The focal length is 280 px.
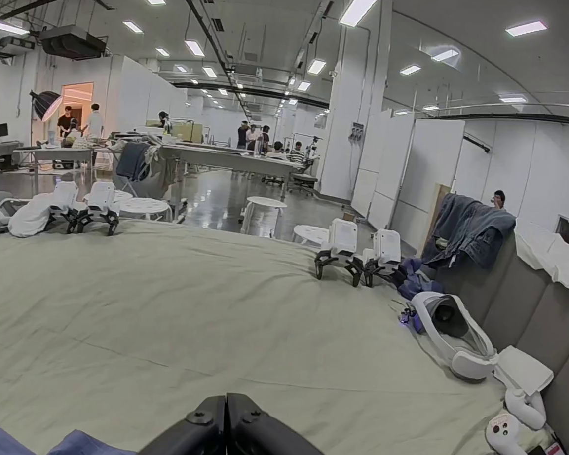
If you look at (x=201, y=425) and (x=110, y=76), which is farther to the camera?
(x=110, y=76)

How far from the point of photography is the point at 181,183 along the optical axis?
2.608 metres

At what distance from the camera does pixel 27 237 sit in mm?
675

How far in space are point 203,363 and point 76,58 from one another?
27.401 feet

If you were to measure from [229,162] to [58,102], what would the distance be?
5.900 metres

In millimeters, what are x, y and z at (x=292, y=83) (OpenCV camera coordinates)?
(350, -3961, 7208)

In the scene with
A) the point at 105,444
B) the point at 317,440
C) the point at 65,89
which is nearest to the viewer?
the point at 105,444

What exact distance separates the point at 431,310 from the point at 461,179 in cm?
305.0

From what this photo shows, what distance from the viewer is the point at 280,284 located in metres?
0.751

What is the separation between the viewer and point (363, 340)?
575mm

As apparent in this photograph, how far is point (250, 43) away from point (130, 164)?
653.4cm

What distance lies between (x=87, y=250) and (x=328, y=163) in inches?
228.24

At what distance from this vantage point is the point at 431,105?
23.640 ft

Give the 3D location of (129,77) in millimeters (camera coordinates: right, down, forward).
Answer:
(-3583, -3928, 5701)

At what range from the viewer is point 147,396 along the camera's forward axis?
0.304 metres

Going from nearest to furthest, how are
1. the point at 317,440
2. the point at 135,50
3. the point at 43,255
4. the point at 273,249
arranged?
the point at 317,440
the point at 43,255
the point at 273,249
the point at 135,50

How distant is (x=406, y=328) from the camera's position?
0.664m

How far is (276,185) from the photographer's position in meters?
6.458

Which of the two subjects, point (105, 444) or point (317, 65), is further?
point (317, 65)

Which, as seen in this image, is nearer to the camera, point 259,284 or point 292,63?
point 259,284

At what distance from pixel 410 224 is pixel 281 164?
2172 mm

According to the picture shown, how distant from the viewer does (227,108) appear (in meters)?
7.015

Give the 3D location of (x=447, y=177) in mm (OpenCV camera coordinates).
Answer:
(1943, -644, 3023)
